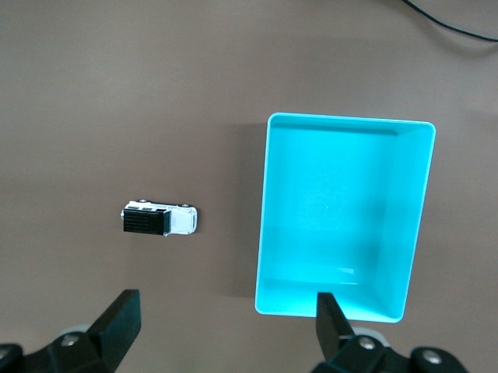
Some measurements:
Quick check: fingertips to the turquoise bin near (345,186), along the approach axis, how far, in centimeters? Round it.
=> 39
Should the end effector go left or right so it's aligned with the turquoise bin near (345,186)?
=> right
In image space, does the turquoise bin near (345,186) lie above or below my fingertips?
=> above
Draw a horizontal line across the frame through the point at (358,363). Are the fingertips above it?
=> yes
